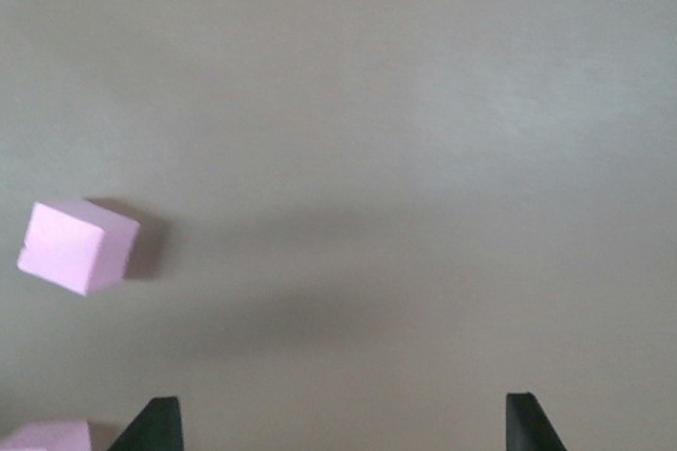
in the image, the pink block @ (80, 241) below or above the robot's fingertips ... Above
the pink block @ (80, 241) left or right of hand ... Left
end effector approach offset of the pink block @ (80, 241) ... 0.296 metres
